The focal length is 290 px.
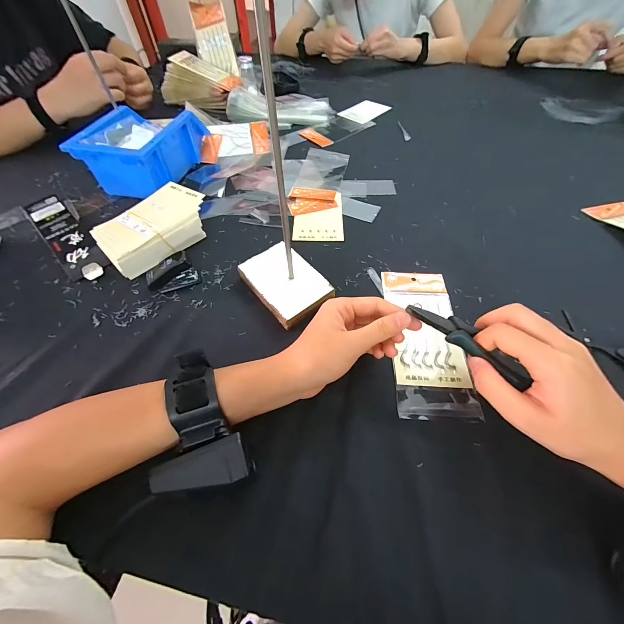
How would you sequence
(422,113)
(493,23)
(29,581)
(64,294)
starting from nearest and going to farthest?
(29,581)
(64,294)
(422,113)
(493,23)

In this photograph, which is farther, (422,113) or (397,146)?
(422,113)

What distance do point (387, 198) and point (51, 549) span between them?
19.58 inches

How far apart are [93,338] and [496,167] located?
0.664 meters

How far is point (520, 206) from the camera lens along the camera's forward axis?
0.437 meters

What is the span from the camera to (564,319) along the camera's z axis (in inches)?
12.24

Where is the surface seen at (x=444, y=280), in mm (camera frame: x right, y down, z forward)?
(159, -37, 347)

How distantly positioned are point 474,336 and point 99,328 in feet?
1.219

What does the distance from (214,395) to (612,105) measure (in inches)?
40.21

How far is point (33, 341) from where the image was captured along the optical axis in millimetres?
300

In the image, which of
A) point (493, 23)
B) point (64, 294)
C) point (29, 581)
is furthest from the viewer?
point (493, 23)

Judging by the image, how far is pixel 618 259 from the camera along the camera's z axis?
1.156 feet

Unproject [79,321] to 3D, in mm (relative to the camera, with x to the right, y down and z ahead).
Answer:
(-254, 10, 315)

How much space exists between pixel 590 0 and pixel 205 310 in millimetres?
1168

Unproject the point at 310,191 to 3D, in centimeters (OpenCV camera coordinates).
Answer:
(-0.3, -19.0, 45.5)

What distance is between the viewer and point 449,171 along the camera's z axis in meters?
0.508

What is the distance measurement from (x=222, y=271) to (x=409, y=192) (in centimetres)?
31.5

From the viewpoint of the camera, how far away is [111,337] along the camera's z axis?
30.6 centimetres

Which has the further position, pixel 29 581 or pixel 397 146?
pixel 397 146

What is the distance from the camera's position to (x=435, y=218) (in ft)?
1.359

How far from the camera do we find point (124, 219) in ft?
1.187

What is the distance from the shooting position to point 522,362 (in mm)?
204

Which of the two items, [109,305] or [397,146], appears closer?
[109,305]
